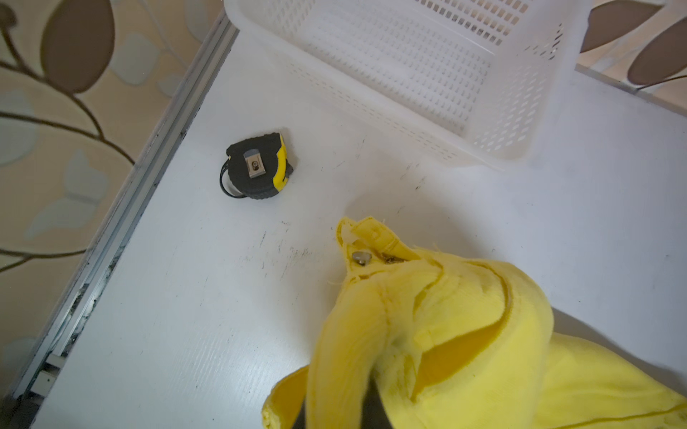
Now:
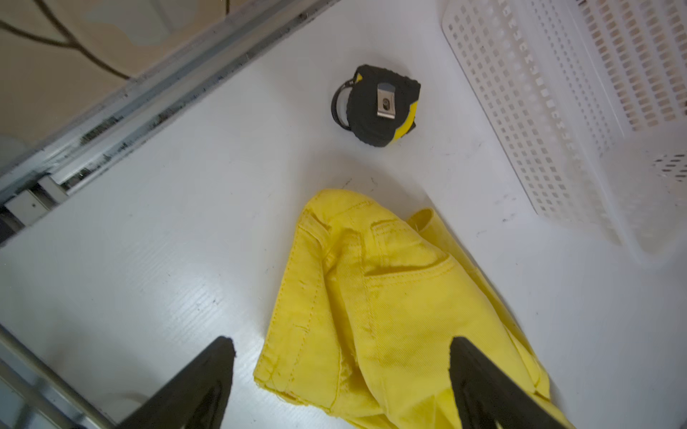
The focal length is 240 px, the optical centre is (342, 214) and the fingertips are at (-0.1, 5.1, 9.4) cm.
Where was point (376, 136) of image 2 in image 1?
[262, 191]
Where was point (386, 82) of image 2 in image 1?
[249, 149]
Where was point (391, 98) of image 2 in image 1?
[258, 158]
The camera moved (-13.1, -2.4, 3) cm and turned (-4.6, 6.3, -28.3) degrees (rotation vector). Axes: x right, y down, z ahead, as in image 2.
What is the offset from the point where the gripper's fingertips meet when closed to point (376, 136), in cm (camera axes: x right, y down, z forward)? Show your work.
Same point in image 1: (262, 191)
Lens distortion: small
Corrected for the turn = (262, 191) rotated by (4.6, -6.3, 28.3) degrees = (258, 127)
Disparity in x = 258 − 376 = -118 px
Pixels from centre = 258 − 342 = -84 px
Depth = (focal length × move right − pixels from centre × move ahead) ÷ disparity = (240 × (-13.1) − (-84) × 3) ÷ (-118) = (-3144 − (-252)) ÷ (-118) = -2892 ÷ (-118) = 24.5 cm
Right of the camera ≈ 3.4 cm
Down from the camera ≈ -7.5 cm
Offset = (right, down, depth) − fingertips = (3.4, -7.5, 24.5) − (-0.1, 5.1, 9.4) = (3.5, -12.6, 15.1) cm
Between the fingers? no
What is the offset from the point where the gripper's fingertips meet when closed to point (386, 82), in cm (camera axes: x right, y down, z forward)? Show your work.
Same point in image 1: (249, 149)
Lens distortion: small
Corrected for the turn = (249, 149) rotated by (4.6, -6.3, 28.3) degrees = (266, 79)
Disparity in x = 266 − 386 = -120 px
Pixels from centre = 266 − 342 = -76 px
Depth = (focal length × move right − pixels from centre × move ahead) ÷ disparity = (240 × (-13.1) − (-76) × 3) ÷ (-120) = (-3144 − (-228)) ÷ (-120) = -2916 ÷ (-120) = 24.3 cm
Right of the camera ≈ 4.5 cm
Down from the camera ≈ -12.6 cm
Offset = (right, down, depth) − fingertips = (4.5, -12.6, 24.3) − (-0.1, 5.1, 9.4) = (4.6, -17.7, 14.9) cm
Between the fingers? no
